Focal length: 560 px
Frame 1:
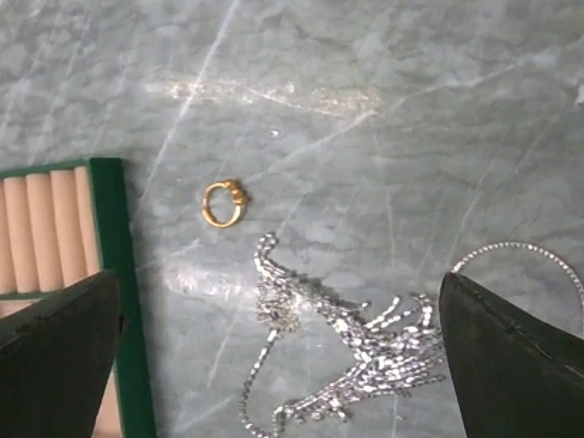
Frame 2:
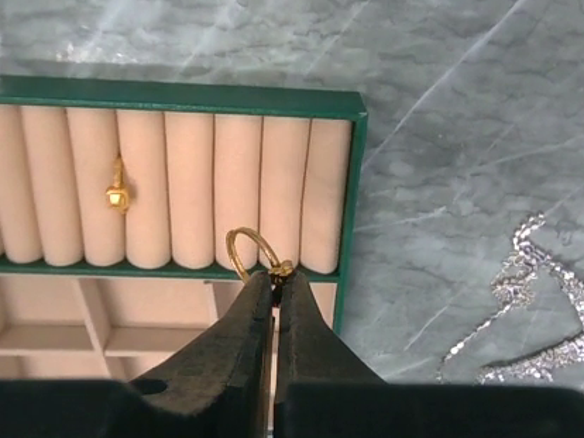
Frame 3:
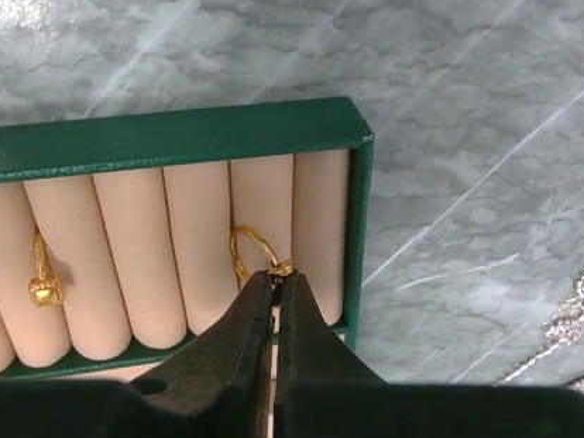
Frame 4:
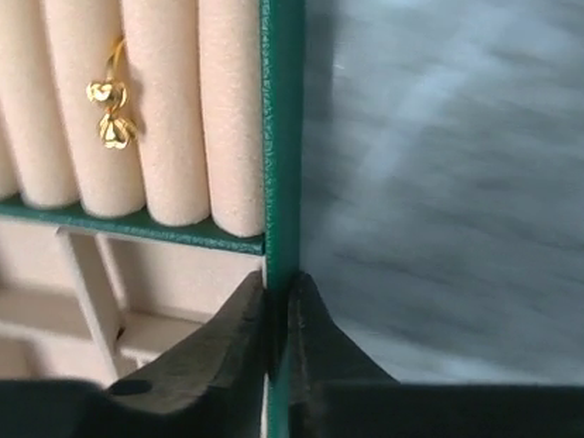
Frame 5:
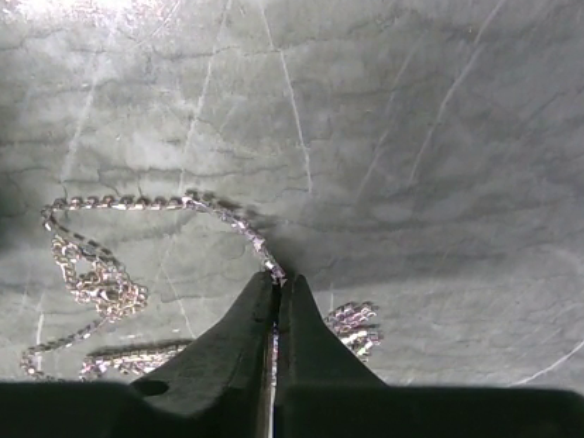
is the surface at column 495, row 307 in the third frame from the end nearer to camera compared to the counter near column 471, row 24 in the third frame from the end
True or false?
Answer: False
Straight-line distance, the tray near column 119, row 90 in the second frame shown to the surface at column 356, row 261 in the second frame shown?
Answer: Around 4.6 inches, point to point.
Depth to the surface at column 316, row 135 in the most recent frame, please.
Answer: Its depth is about 4.8 inches.
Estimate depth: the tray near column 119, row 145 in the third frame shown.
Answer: It's 5.2 inches away.
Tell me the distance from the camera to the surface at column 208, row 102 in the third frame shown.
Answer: Maybe 5.7 inches.
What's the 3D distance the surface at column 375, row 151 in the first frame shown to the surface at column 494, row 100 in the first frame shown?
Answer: Roughly 2.1 inches.
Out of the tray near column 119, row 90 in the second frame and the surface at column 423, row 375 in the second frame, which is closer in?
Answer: It's the tray near column 119, row 90 in the second frame.
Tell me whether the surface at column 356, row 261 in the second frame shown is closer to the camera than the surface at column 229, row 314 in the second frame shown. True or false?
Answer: False
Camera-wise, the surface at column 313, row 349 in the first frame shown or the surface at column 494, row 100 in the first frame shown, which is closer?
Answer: That would be the surface at column 494, row 100 in the first frame shown.
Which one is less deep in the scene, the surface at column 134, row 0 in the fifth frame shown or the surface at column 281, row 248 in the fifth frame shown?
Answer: The surface at column 134, row 0 in the fifth frame shown is the nearer one.
